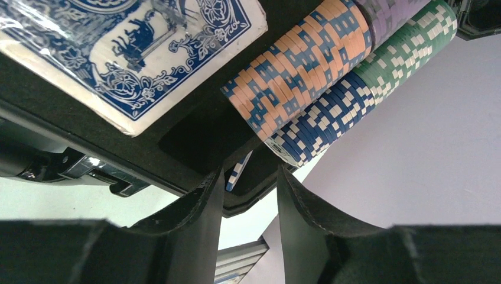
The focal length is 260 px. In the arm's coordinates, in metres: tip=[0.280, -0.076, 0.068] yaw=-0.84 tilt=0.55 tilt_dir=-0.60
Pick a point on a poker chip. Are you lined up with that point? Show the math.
Poker chip: at (240, 165)
Going straight down, the gripper lands at: (242, 161)
Offset right in the image: about -0.002 m
Offset up in the image: about -0.002 m
Image right, in the arm's axes = (cos(yaw), sin(yaw)) = (cos(-0.84), sin(-0.84)) = (0.667, -0.745)
Image up, in the arm's axes = (-sin(yaw), cos(yaw)) = (0.745, 0.667)
Move = offset right * image right + offset up * image up = -0.002 * (0.667, -0.745) + (-0.002) * (0.745, 0.667) = (-0.003, 0.000) m
New position = tip + move = (0.280, -0.076) + (-0.003, 0.000) = (0.277, -0.076) m
Distance to move = sqrt((-0.003)^2 + 0.000^2) = 0.003 m
Lined up (within 0.02 m)? 0.003 < 0.02, so yes
